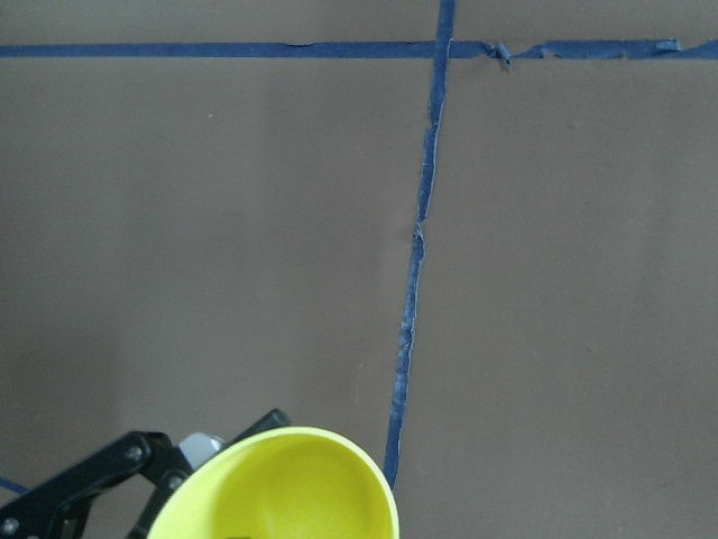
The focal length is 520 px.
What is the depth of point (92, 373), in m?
0.440
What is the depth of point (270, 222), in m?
0.367
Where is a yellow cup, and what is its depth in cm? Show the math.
Location: (290, 482)
Edge pixels: (185, 482), (386, 482)
Apparent size = 386 - 185 = 201 px
True size: about 6.9 cm
Distance from the camera = focal length * true size / apparent size = 520 * 6.9 / 201 = 17.9 cm
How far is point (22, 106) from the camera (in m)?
0.443
